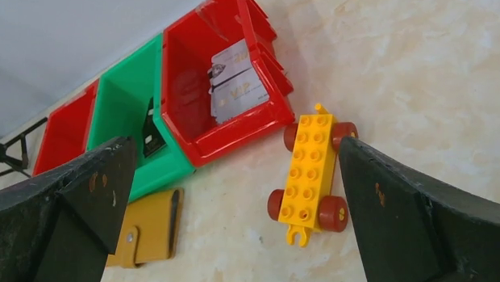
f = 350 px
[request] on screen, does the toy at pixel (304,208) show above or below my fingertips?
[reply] below
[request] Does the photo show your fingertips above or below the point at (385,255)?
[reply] above
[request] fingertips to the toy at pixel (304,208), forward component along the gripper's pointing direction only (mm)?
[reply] 27 millimeters
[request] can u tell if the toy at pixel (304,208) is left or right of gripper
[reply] right
